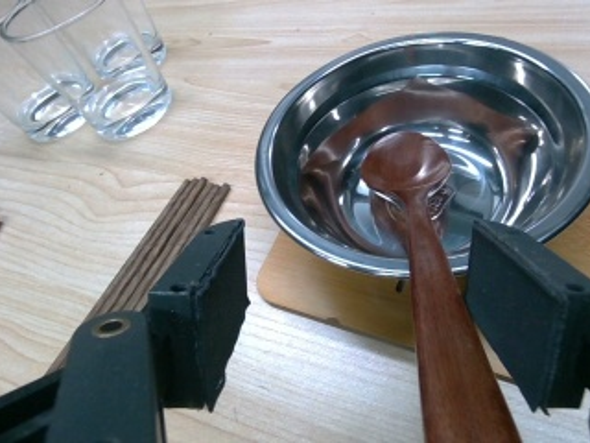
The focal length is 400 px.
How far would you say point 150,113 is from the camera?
0.30m

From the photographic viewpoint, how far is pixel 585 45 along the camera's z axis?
22.8 cm

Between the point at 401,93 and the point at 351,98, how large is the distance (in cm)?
2.6

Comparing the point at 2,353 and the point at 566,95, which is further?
the point at 2,353

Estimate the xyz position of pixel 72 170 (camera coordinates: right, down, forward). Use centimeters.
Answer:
(-15.9, -3.7, 29.8)

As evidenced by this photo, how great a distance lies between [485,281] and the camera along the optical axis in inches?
3.47

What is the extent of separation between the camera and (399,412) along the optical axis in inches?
5.82

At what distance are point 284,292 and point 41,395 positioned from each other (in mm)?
129

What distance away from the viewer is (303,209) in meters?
0.17

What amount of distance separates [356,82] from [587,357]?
0.17 m

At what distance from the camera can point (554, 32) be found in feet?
0.79

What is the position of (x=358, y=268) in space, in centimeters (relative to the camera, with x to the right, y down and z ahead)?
(2.1, 1.5, 13.1)

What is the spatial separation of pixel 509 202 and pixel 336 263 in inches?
3.59

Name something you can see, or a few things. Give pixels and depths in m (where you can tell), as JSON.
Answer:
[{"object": "steel bowl", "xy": [570, 102], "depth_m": 0.148}, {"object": "wooden spoon", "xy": [432, 277]}]

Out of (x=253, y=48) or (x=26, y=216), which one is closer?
(x=26, y=216)

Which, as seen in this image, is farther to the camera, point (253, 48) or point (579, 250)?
point (253, 48)

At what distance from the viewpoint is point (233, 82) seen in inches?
12.13

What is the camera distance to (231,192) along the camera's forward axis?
240 mm
